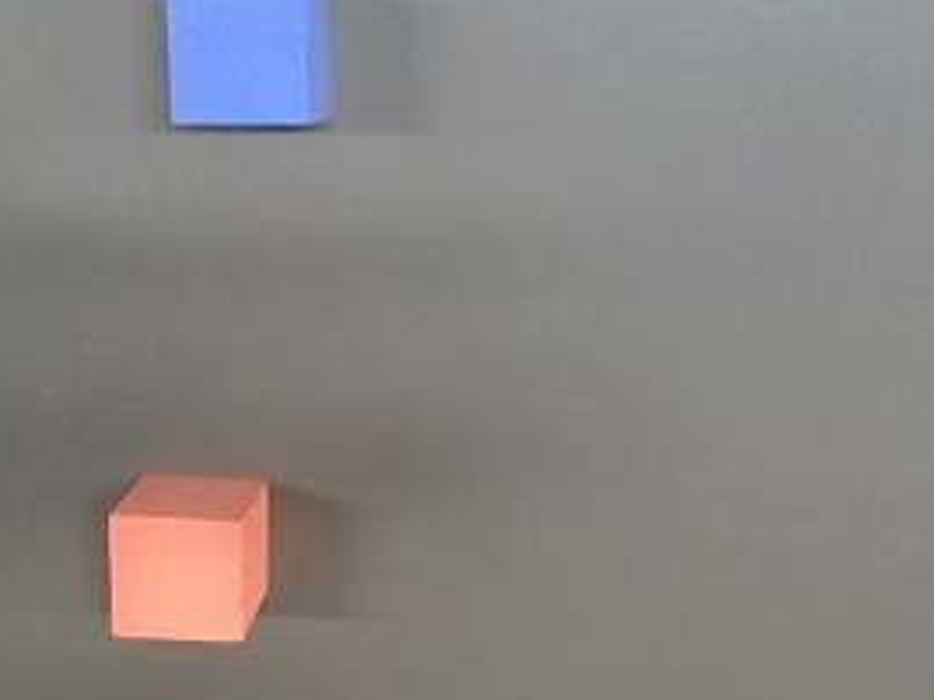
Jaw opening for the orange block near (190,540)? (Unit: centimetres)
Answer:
7.2 centimetres.
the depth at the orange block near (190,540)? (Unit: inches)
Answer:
24.5 inches.
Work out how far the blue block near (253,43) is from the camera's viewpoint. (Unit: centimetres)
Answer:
56.9 centimetres.
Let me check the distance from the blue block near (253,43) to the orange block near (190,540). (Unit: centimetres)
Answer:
22.9 centimetres.
